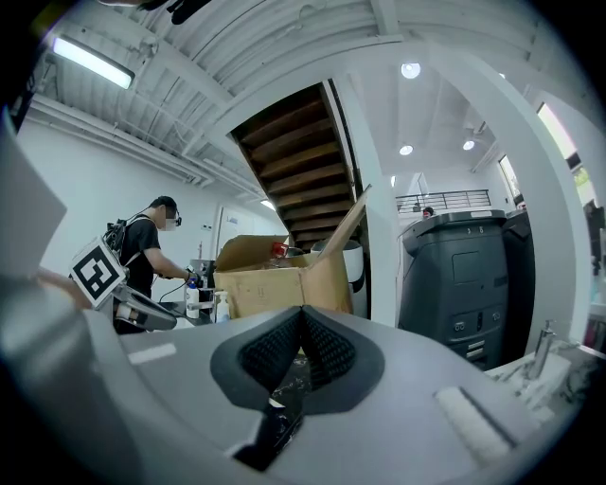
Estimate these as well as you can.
Q: Pixel (249,313) is how far from pixel (403,221)?
(A) 2.0 feet
(B) 19.9 feet
(C) 4.3 feet
(D) 9.2 feet
A: B
Q: How far away does pixel (426,153) sit from the point where this was shot?
(A) 11.5 feet
(B) 38.0 feet
(C) 20.9 feet
(D) 68.9 feet
A: A
Q: Is pixel (249,313) nearer the camera than pixel (401,150), or is it the reverse?
(A) pixel (401,150)
(B) pixel (249,313)
A: B
Q: If you stretched a string from pixel (401,150) straight to pixel (322,217), how long would it be?
(A) 8.5 feet
(B) 5.5 feet
(C) 13.1 feet
(D) 20.4 feet
A: C
Q: What is the distance between pixel (251,305) and pixel (426,153), measured point to point?
(A) 11.9 feet
(B) 20.1 feet
A: B
